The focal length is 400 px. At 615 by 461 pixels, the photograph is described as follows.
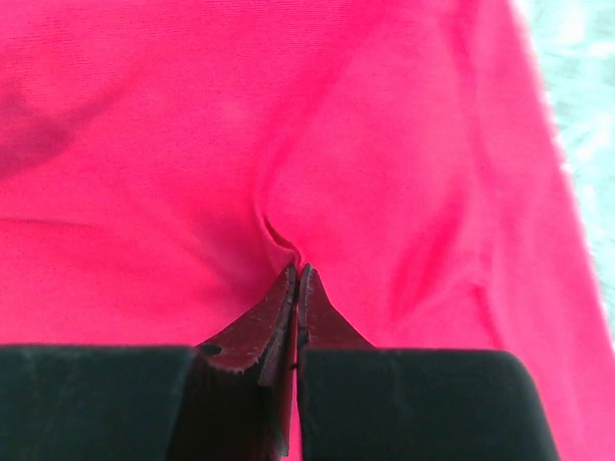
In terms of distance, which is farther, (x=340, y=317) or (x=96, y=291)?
(x=96, y=291)

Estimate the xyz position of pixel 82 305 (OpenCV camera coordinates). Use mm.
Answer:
(-82, 27, 144)

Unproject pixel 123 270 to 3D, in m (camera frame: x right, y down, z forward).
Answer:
(-0.067, 0.015, 0.145)

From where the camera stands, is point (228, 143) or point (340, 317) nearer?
point (340, 317)

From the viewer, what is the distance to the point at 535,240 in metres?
0.234

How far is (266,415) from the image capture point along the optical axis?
0.059m

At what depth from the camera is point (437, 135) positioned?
0.181 metres

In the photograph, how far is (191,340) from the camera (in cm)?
16.6

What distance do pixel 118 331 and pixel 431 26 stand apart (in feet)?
0.584

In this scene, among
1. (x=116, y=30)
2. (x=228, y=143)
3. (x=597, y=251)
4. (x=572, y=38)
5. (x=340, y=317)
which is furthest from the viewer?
(x=597, y=251)

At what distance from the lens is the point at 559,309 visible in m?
0.262

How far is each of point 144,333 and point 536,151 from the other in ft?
0.708

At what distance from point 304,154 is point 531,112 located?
0.430 ft

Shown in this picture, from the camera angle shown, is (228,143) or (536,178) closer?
(228,143)

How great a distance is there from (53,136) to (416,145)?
140mm

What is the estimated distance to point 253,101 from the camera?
5.87 inches

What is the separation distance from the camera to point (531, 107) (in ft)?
0.672

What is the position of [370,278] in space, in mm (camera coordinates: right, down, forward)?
(29, 23, 185)

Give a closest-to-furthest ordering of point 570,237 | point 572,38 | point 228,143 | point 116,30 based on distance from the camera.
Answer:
point 116,30 < point 228,143 < point 572,38 < point 570,237

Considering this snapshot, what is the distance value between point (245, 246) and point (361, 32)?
96 millimetres

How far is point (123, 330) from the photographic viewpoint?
6.04 inches

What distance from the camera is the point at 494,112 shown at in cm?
19.7
